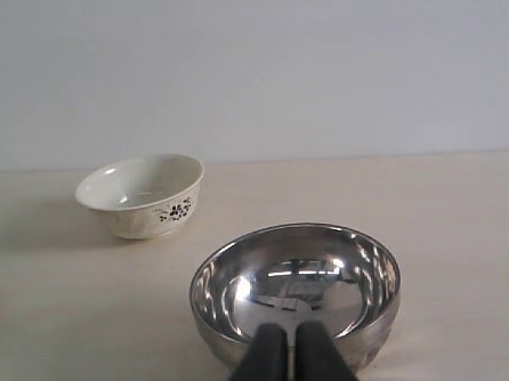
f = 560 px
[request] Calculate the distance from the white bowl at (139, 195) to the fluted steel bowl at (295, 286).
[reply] 27.7 cm
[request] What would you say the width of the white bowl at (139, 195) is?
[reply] 11.1 cm
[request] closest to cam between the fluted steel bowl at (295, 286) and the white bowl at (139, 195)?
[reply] the fluted steel bowl
